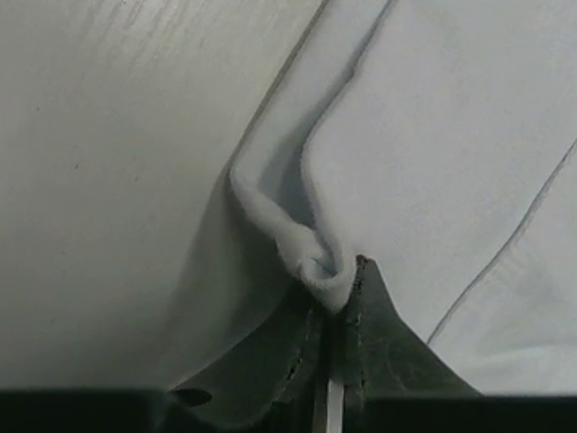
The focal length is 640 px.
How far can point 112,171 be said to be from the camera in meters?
0.125

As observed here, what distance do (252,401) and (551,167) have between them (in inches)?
5.21

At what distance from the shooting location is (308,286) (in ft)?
0.402

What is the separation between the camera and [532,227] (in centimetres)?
17.4

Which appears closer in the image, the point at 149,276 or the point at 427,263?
the point at 149,276

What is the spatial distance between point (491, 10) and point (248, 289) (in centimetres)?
9.1

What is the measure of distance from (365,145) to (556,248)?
0.242ft

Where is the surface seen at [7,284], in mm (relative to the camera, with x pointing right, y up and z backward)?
(-50, -12, -121)

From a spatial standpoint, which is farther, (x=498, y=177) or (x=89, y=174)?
(x=498, y=177)

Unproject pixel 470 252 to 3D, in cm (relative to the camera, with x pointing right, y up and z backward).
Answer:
(4.8, -0.9, -16.6)

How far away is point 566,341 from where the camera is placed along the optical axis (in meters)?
0.190

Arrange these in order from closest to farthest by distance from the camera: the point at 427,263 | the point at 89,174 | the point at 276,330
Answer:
the point at 276,330
the point at 89,174
the point at 427,263

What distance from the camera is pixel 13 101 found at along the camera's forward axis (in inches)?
4.54

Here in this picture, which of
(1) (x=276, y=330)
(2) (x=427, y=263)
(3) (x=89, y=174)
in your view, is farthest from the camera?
(2) (x=427, y=263)

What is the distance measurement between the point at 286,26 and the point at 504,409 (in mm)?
113

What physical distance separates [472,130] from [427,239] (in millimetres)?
30

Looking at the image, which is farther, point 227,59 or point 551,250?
point 551,250

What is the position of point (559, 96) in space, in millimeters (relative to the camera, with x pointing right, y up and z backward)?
(76, 33, -170)

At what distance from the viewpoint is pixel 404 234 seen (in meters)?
0.155

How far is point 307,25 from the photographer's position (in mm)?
135

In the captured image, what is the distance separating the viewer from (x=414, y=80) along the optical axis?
0.148 m

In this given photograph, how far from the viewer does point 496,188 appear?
166mm
